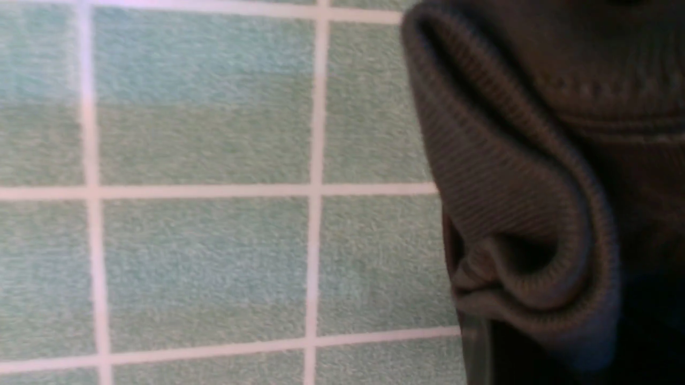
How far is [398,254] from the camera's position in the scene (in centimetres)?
11.9

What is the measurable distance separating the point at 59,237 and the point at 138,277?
1.8 cm

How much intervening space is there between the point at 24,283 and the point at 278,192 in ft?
0.19

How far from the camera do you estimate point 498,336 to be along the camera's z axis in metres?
0.09

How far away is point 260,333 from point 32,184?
0.06 m

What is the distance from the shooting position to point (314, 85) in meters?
0.11

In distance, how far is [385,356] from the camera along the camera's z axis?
0.13 m

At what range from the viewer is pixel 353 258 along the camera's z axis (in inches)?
4.62

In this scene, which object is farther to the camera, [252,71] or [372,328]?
[372,328]

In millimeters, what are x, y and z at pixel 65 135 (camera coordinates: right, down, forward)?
(-57, -13, 99)

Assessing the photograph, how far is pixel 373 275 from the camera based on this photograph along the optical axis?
4.71 inches

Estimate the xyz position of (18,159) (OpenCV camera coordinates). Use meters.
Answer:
(-0.066, -0.008, 0.098)

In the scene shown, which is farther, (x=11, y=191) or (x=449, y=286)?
(x=449, y=286)

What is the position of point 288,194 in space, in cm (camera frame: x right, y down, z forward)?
(-1.3, -0.1, 11.0)

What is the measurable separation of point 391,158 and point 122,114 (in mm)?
59

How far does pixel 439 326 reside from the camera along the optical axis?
0.13 metres

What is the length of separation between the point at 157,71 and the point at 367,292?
0.229 ft

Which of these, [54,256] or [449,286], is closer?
[54,256]

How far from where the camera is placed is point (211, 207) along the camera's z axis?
108 millimetres

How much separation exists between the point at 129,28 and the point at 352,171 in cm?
5.5

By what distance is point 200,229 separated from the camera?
10.9 cm
